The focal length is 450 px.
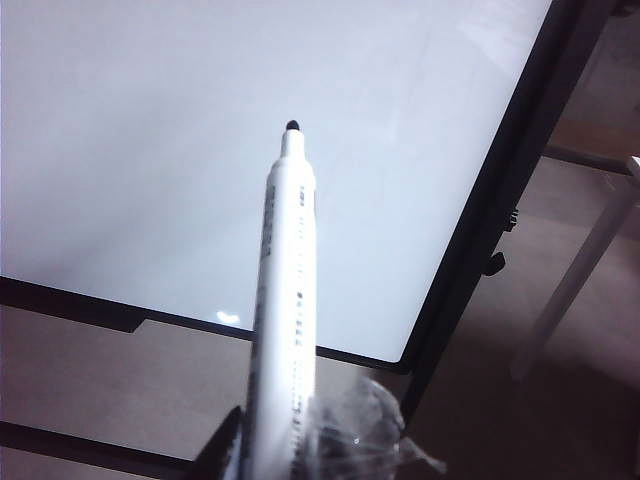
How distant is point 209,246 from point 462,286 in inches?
10.41

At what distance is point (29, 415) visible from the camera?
1131 mm

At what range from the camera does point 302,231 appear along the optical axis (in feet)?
0.35

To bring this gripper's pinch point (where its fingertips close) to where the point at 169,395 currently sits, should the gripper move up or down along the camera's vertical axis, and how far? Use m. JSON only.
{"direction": "down", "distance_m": 0.391}

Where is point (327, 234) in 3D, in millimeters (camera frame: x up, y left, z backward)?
(4, -2, -455)

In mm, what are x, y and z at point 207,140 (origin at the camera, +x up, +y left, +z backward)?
(90, 108, -416)

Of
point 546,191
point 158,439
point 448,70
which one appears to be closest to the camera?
point 448,70

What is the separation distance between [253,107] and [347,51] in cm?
9.3

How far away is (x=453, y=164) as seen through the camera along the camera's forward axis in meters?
0.40

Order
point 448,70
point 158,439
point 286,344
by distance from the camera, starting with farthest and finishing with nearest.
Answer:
point 158,439
point 448,70
point 286,344

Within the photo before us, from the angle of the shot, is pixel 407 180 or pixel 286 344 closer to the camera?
pixel 286 344

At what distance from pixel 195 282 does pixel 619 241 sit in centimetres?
237.4

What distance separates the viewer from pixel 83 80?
401 millimetres

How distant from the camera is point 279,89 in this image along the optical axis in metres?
0.38

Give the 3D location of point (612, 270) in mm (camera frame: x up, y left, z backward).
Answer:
(-143, -1282, -2044)

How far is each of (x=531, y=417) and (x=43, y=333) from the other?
1452mm

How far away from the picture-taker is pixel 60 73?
40.0cm

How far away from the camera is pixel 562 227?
2.29 m

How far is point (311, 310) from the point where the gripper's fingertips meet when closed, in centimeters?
2.2

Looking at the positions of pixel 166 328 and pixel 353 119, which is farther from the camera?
pixel 166 328

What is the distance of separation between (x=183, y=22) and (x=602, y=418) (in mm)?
1571

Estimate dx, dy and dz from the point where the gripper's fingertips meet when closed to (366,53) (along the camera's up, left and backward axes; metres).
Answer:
(0.181, -0.041, -0.259)

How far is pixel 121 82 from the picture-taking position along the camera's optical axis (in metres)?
0.40

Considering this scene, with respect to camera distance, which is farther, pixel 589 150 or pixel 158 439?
pixel 589 150

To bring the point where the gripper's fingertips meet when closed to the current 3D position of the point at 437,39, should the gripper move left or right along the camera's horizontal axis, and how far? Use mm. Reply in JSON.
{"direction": "right", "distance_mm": 92}

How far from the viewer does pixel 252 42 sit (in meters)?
0.36

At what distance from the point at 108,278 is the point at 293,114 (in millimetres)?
309
